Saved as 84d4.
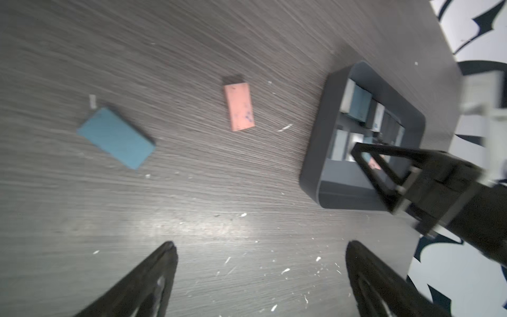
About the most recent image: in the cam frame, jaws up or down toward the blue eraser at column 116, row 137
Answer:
up
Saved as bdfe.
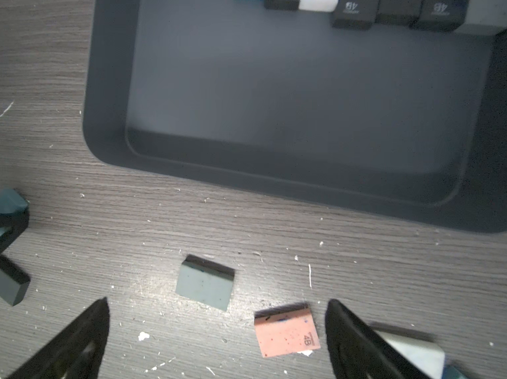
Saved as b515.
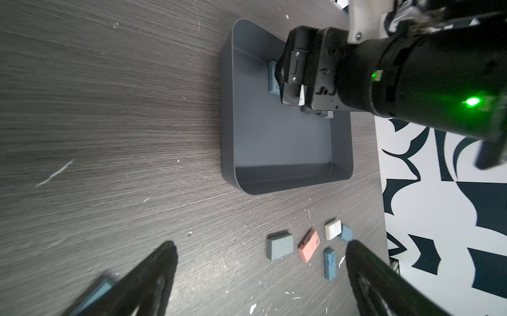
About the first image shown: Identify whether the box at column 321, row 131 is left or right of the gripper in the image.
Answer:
right
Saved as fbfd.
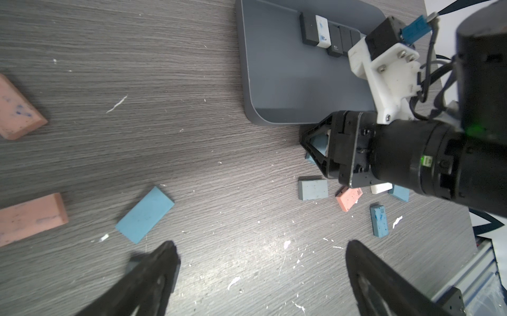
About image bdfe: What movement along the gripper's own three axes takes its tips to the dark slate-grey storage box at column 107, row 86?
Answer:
left: 86 mm; up: 74 mm; forward: 114 mm
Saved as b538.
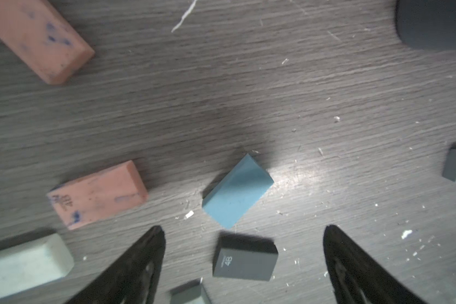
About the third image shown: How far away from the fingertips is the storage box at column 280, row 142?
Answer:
about 197 mm
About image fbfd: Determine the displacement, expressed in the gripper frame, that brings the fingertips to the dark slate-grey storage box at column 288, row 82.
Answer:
right: 44 mm; up: 57 mm; forward: 210 mm
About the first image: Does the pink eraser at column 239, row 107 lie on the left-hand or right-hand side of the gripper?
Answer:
left
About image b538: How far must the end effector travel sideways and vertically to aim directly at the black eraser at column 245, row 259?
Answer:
right: 3 mm; down: 47 mm
